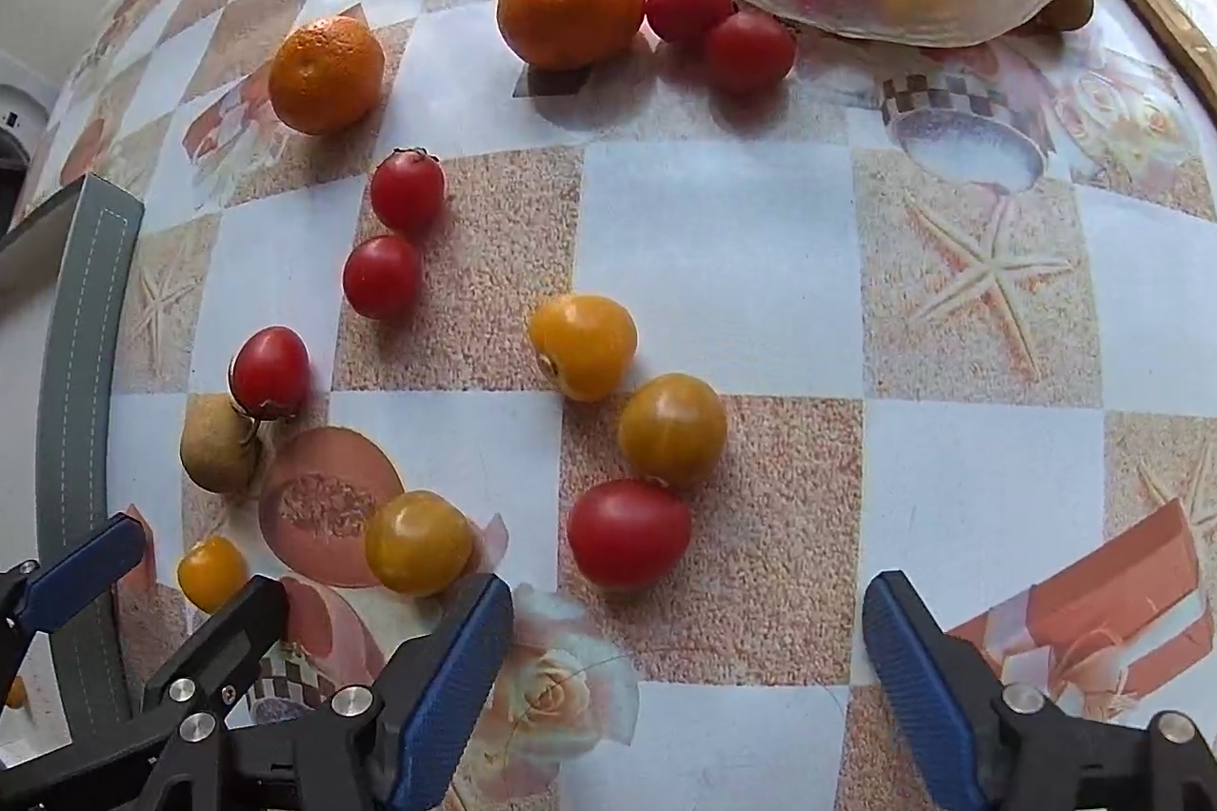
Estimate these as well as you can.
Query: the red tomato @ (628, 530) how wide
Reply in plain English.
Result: Best guess: 0.9 inches.
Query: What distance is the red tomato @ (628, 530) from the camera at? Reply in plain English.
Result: That's 4.3 inches.
